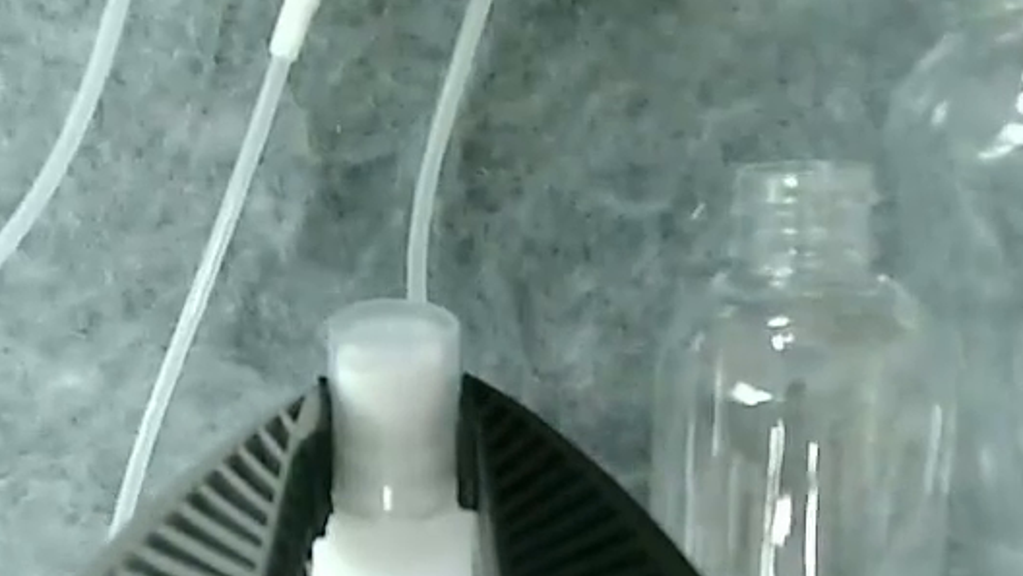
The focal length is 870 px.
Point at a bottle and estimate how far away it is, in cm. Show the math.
Position in the image: (803, 396)
Edges: (655, 457), (946, 473)
Apparent size = sqrt((946 - 655)^2 + (473 - 457)^2) = 291 px
Real size ≈ 4.8 cm
Distance = focal length * real size / apparent size = 870 * 4.8 / 291 = 14.4 cm
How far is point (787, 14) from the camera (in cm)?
13.2
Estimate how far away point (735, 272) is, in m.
0.141
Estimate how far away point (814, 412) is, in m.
0.145
